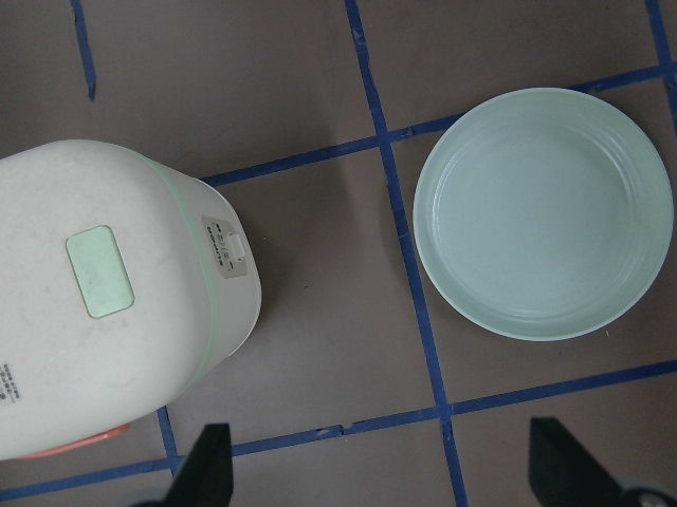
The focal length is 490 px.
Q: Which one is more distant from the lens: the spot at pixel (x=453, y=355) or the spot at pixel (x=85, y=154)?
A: The spot at pixel (x=453, y=355).
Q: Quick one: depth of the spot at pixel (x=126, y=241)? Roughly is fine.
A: 25 centimeters.
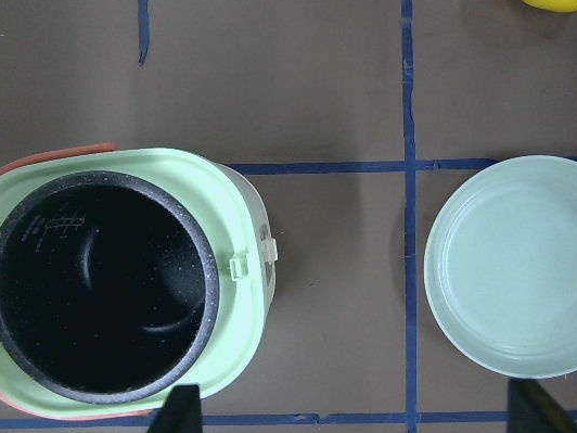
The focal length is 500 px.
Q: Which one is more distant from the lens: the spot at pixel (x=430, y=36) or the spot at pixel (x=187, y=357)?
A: The spot at pixel (x=430, y=36).
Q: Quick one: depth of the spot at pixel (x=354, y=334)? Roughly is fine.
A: 48 centimeters.
